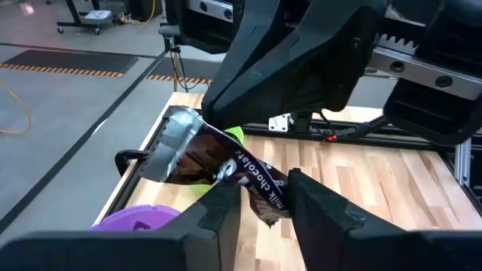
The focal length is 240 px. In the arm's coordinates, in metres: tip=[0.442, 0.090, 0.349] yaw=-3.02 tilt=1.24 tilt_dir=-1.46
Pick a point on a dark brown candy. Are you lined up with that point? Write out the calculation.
Dark brown candy: pixel (225, 162)
Spot straight below the gripper: (265, 180)
Offset right in the picture ≈ -0.018 m
Offset up in the picture ≈ -0.004 m
Picture right, in the arm's axes = (cos(yaw), sin(yaw)) = (cos(-3.02), sin(-3.02)) = (-0.993, -0.121)
Picture up, in the arm's axes = (-sin(yaw), cos(yaw)) = (0.121, -0.993)
Move = offset right × picture right + offset up × picture up = -0.018 × (-0.993, -0.121) + (-0.004) × (0.121, -0.993) = (0.017, 0.006) m
New position = tip + move = (0.442, 0.090) + (0.017, 0.006) = (0.459, 0.096) m
Distance to move = √(0.017² + 0.006²) = 0.018 m
Lined up (within 0.02 m)? 0.018 < 0.02, so yes
